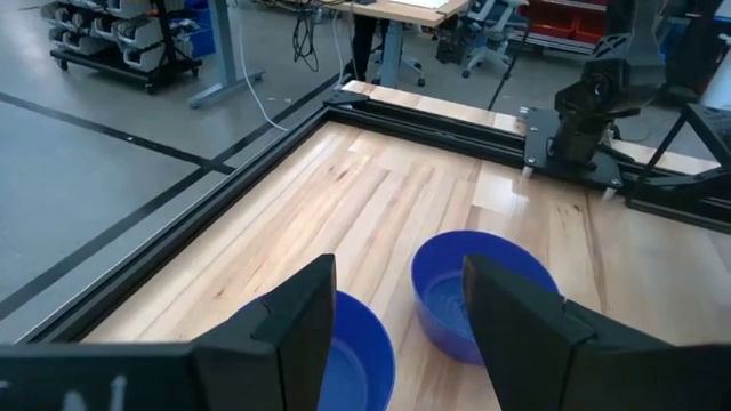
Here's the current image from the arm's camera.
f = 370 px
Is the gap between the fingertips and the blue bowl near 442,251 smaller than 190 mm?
No
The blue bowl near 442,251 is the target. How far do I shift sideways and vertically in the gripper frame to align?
Right by 57 mm / down by 97 mm
